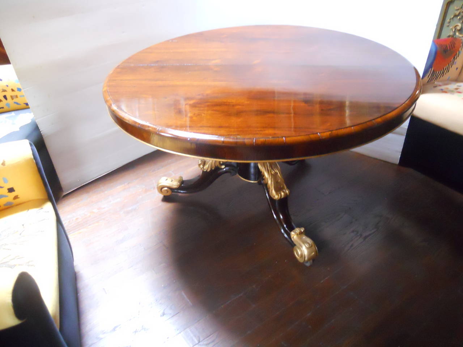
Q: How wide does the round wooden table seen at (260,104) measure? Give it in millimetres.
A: 1114 millimetres.
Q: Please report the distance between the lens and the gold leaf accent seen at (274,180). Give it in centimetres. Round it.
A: 207 centimetres.
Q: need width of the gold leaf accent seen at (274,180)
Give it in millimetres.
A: 81 millimetres.
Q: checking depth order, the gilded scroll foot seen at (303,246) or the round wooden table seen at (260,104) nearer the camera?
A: The round wooden table.
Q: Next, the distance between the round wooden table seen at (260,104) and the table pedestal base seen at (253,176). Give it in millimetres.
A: 592 millimetres.
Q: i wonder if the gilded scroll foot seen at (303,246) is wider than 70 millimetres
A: Yes.
